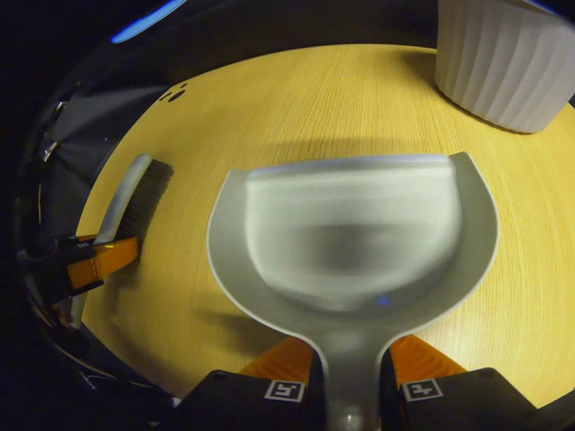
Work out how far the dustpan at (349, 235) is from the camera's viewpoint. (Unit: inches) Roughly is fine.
6in.
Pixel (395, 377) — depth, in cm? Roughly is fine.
Looks like 6cm.
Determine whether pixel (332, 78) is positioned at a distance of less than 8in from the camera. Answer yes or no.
No.
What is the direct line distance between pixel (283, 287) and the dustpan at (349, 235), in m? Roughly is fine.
Straight line: 0.07m.
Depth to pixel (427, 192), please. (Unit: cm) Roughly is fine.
15cm.
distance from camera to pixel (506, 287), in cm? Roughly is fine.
Its depth is about 11cm.
